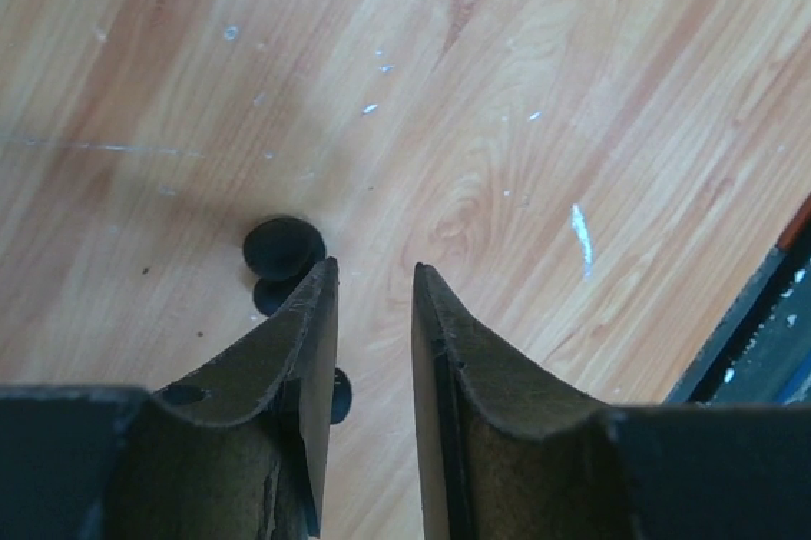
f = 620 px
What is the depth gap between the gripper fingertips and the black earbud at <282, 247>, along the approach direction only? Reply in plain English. Approximately 1.1 centimeters.
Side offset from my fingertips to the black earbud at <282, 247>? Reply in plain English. That's 2.4 centimeters left.
